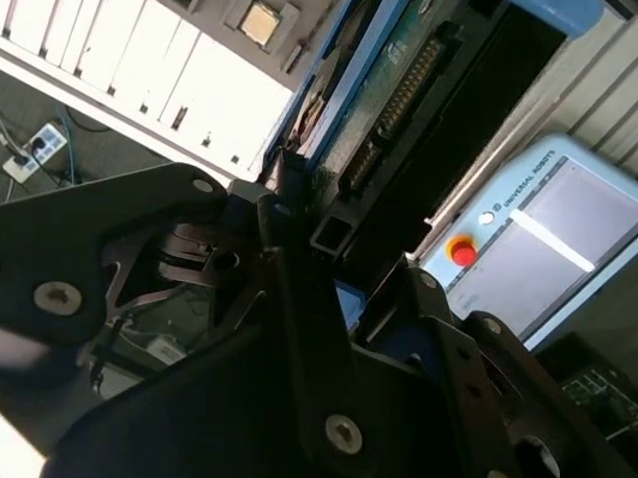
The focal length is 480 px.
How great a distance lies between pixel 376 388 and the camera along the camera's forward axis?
0.273ft

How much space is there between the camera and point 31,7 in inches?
18.85

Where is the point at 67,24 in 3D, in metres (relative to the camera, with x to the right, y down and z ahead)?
(-0.267, -0.228, 0.488)

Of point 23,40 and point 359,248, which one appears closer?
point 359,248

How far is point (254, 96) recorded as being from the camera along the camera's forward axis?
0.535 m

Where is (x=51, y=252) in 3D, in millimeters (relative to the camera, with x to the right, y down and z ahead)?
(-42, 2, 72)

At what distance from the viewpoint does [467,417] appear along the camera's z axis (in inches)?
3.13

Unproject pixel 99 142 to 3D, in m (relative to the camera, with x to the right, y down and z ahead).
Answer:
(-0.673, -0.296, 1.424)

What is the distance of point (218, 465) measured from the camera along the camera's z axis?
0.195 ft

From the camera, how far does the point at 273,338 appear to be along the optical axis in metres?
0.081

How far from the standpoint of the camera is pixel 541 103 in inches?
21.63

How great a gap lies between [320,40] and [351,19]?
350mm

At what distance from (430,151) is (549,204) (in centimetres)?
53.2

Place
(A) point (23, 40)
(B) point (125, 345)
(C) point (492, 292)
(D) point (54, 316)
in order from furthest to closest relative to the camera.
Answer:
(B) point (125, 345)
(C) point (492, 292)
(A) point (23, 40)
(D) point (54, 316)

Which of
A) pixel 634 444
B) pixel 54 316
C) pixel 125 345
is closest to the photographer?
pixel 54 316

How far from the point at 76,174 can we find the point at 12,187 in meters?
0.220

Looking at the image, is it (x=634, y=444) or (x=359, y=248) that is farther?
(x=634, y=444)

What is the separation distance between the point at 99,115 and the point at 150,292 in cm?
51.3

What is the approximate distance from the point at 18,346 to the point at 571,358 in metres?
2.186

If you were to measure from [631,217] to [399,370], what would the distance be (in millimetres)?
623

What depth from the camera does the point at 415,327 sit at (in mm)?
109

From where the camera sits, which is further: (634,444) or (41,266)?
(634,444)

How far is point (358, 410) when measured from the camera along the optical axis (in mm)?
70
